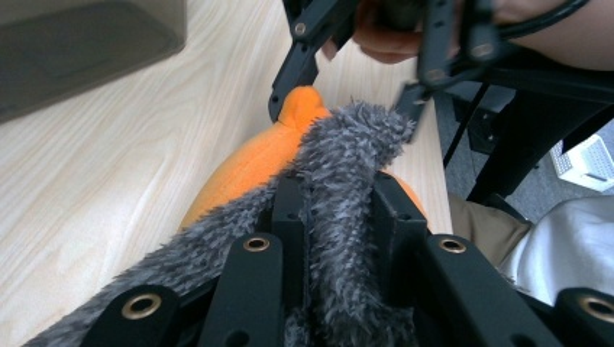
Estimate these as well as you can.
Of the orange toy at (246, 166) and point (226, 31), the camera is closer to the orange toy at (246, 166).
